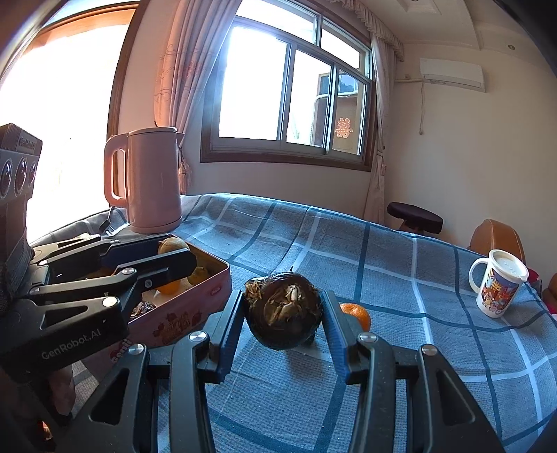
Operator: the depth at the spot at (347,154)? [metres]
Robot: The depth is 1.955 metres.
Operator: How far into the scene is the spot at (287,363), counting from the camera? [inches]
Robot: 7.1 inches or so.
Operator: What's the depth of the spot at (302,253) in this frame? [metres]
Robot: Depth: 0.369 metres.
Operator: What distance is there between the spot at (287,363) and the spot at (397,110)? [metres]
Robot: approx 2.783 metres
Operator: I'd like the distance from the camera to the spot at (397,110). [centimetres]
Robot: Looks like 193.3 centimetres.
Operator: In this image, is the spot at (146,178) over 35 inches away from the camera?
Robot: No
